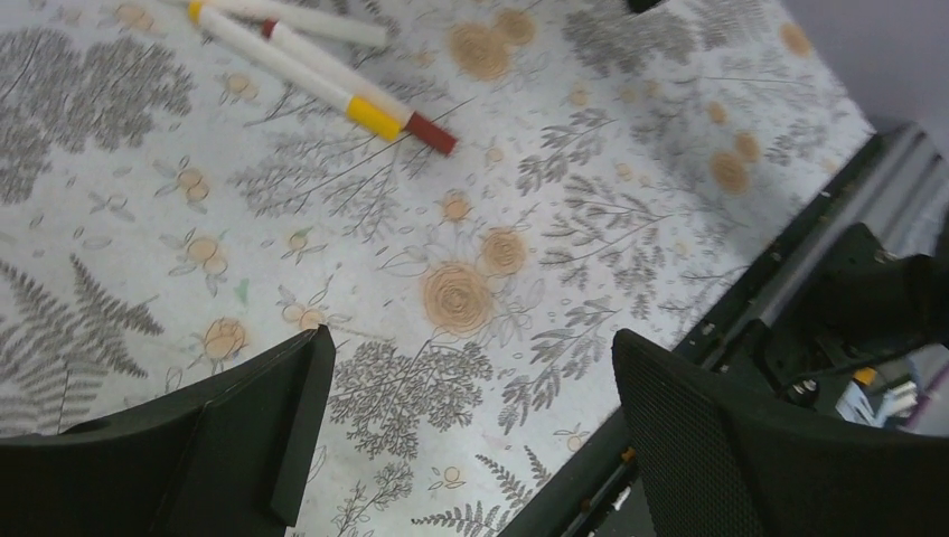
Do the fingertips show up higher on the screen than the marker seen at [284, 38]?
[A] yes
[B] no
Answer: [B]
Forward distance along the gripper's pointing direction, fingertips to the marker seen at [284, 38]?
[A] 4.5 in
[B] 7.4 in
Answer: [B]
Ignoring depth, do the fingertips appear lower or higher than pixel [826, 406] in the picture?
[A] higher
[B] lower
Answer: [A]
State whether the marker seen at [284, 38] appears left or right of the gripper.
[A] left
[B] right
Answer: [A]
